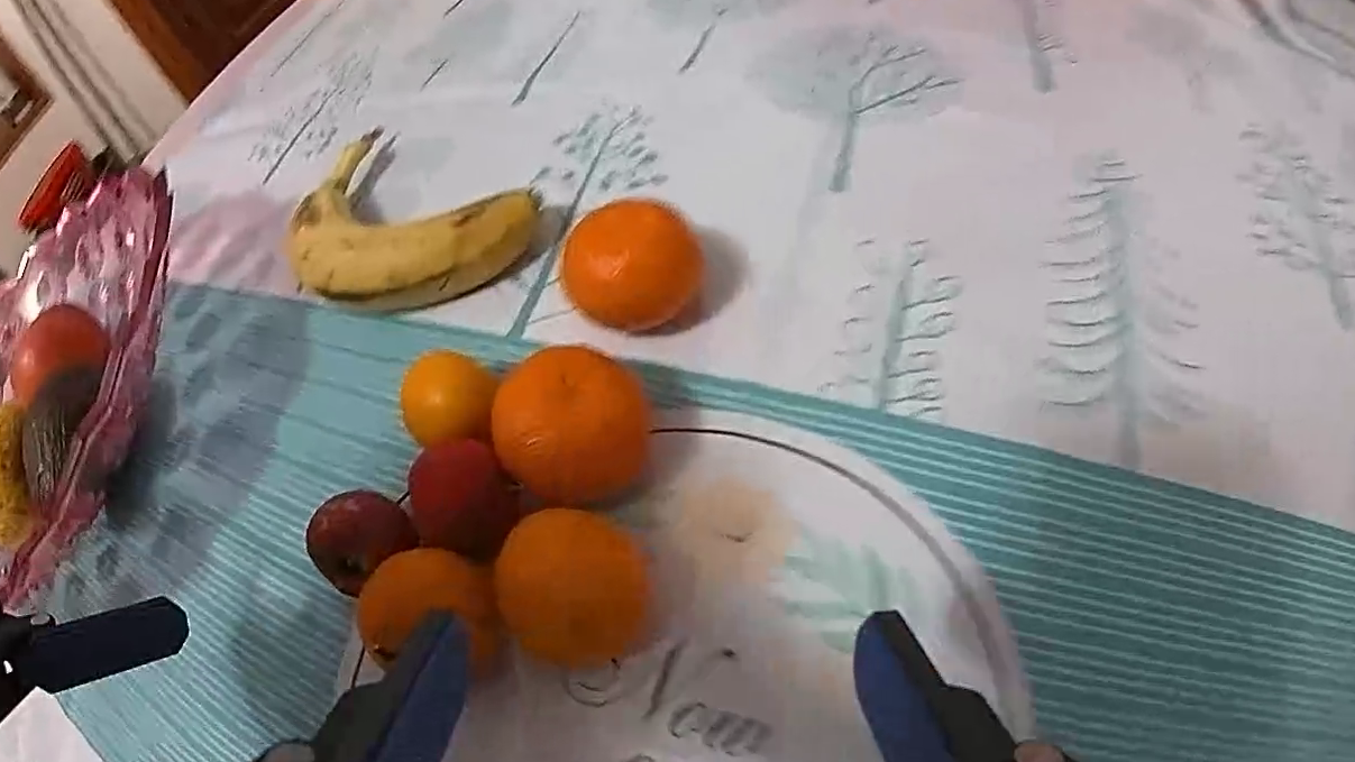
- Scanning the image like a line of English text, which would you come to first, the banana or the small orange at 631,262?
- the banana
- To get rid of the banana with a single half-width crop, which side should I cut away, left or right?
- left
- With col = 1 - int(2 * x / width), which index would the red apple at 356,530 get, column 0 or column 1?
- column 1
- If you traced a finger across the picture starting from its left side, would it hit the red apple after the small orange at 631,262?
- no
